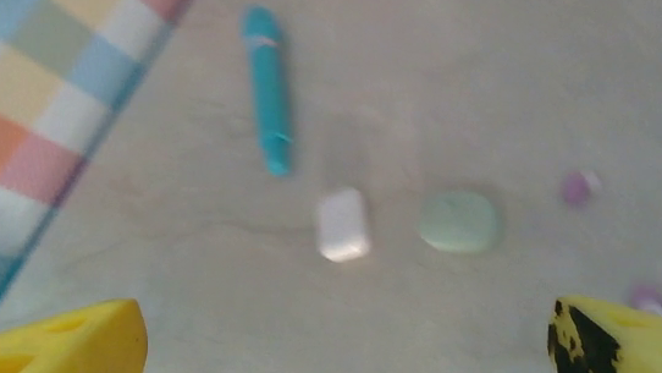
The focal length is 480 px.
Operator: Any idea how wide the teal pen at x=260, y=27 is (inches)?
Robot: roughly 1.5 in
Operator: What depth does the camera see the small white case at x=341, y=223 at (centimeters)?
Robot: roughly 39.5 cm
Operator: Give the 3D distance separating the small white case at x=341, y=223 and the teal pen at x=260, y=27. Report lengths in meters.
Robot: roughly 0.278 m
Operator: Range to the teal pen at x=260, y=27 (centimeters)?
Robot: roughly 56.3 cm
